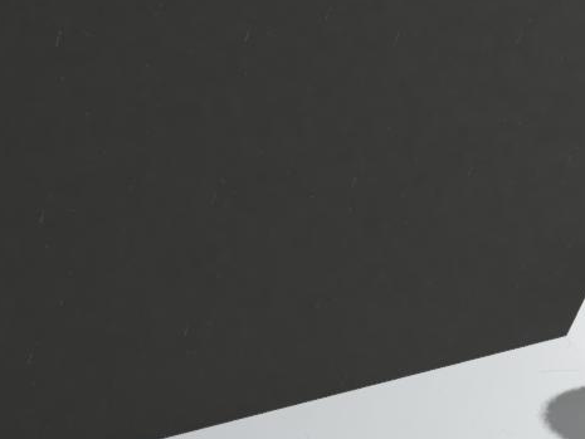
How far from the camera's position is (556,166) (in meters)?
0.352

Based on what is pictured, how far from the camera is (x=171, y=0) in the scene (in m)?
0.230

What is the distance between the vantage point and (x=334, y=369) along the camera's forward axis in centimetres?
35.5

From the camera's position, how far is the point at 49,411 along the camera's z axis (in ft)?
0.955

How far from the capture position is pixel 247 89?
0.257 meters

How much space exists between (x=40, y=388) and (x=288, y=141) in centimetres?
10.6

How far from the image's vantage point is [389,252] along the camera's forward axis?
13.01 inches

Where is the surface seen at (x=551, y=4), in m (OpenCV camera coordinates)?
(0.084, -0.070, 0.299)

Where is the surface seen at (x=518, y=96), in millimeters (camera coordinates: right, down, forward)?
(78, -42, 317)

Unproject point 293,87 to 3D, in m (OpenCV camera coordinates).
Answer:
(0.000, -0.038, 0.265)

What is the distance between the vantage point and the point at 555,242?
38.2 cm

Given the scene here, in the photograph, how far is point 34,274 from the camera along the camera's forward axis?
0.258 m

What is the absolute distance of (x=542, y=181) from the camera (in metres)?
0.353

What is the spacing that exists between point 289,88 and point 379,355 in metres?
0.140
